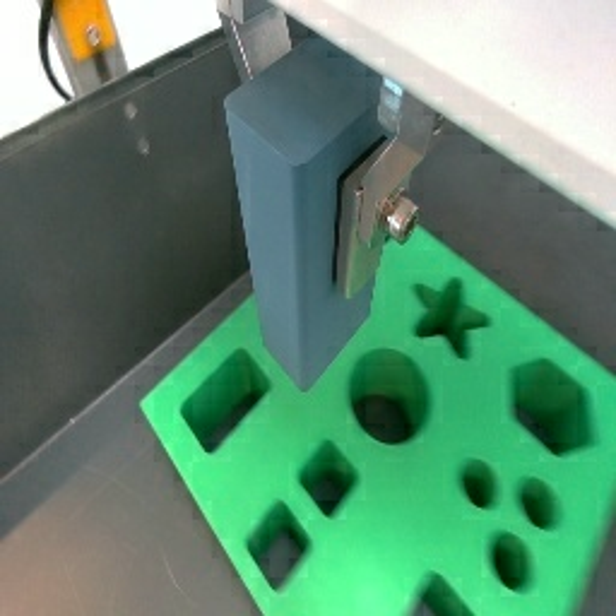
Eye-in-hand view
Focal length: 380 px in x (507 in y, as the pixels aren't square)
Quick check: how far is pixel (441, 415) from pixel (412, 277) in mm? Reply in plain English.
Close to 85 millimetres.
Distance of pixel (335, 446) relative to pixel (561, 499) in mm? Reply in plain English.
Estimated: 127 millimetres.
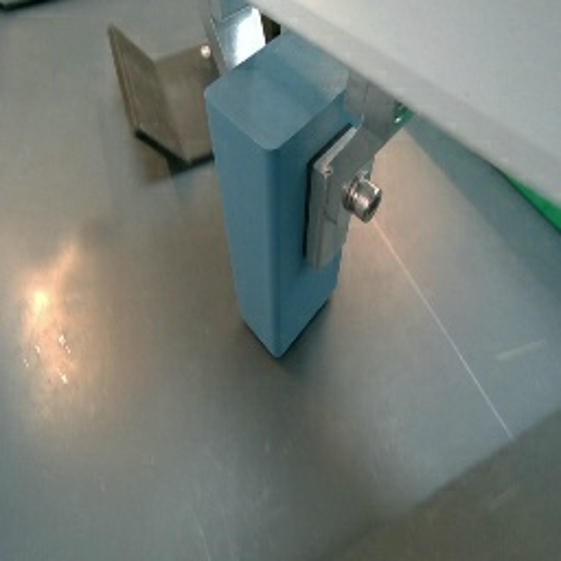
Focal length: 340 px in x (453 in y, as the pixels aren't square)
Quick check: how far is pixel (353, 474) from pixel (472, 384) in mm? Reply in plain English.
Close to 71 millimetres.
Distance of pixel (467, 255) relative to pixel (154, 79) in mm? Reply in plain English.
Estimated: 262 millimetres.
